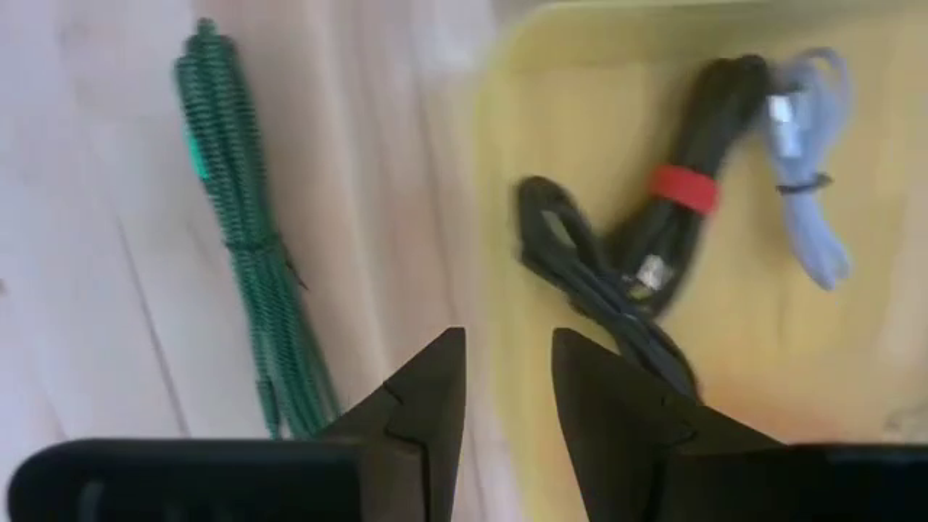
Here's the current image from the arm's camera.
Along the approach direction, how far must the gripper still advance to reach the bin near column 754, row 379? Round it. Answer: About 12 cm.
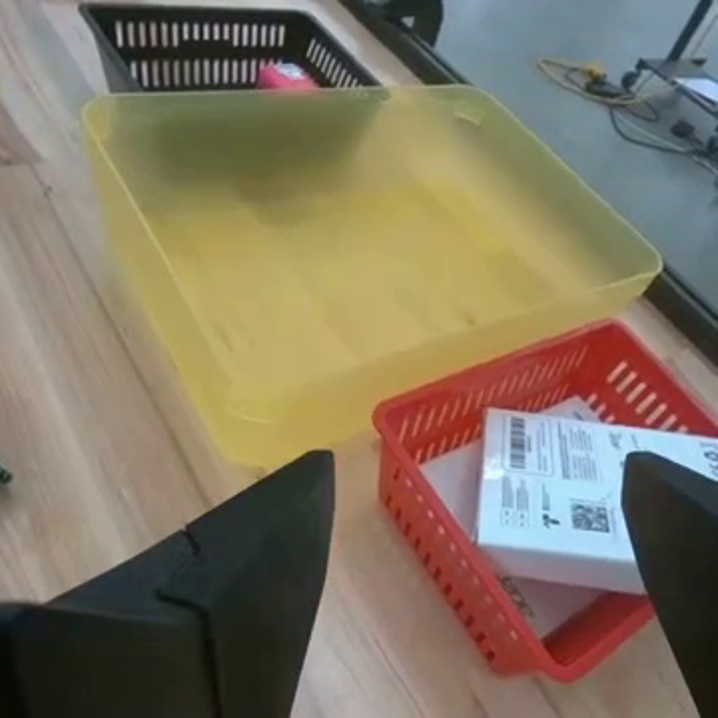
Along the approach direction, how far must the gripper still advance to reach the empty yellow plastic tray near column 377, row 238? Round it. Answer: About 31 cm.
